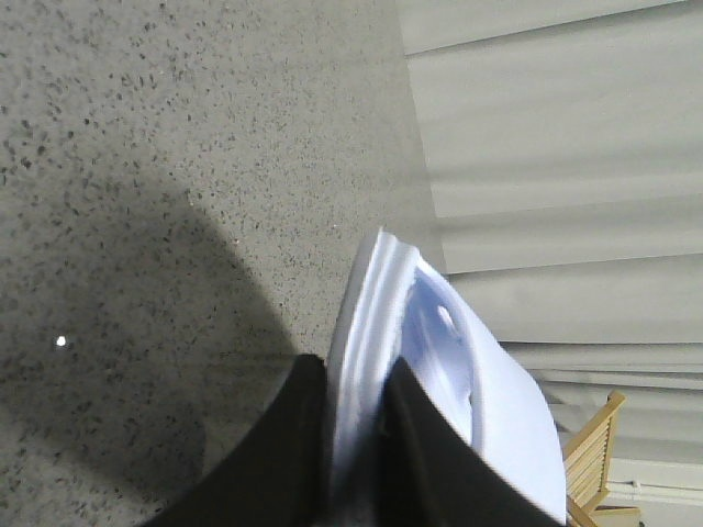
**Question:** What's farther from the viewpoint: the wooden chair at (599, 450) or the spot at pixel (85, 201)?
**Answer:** The wooden chair at (599, 450).

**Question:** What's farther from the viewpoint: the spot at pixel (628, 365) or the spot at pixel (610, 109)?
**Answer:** The spot at pixel (628, 365).

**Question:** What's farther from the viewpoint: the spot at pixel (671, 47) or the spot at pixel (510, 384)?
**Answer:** The spot at pixel (671, 47).

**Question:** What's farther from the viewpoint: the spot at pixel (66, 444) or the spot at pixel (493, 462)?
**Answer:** The spot at pixel (66, 444).

